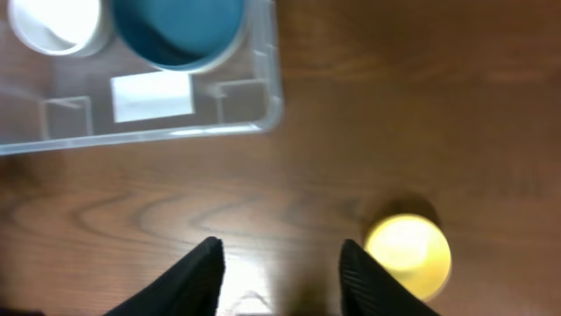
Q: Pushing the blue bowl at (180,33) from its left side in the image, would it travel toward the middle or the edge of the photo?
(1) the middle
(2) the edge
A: 1
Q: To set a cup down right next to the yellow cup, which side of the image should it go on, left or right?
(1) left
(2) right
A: 2
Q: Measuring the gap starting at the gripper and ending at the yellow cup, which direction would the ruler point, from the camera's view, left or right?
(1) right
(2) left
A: 1
